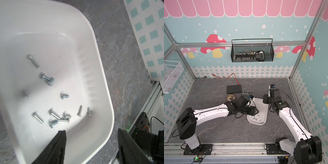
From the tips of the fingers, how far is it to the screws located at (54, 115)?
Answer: 11.7 centimeters
